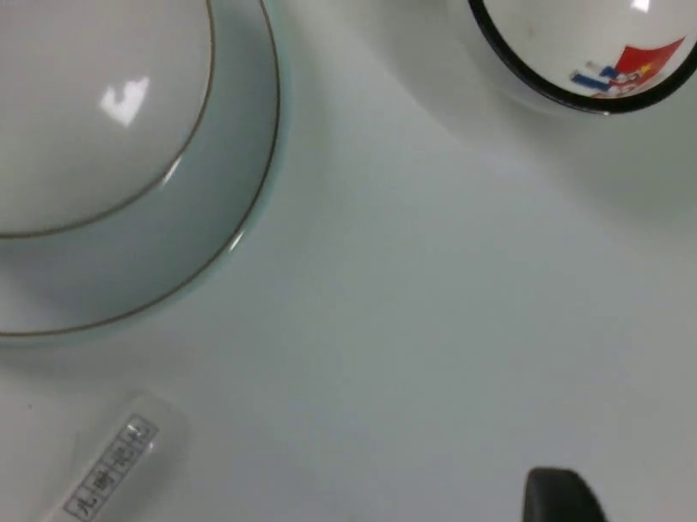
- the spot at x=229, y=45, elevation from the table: 16 mm
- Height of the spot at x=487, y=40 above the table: 55 mm
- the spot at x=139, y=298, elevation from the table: 18 mm
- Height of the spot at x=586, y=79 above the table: 21 mm
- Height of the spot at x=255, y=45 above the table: 20 mm
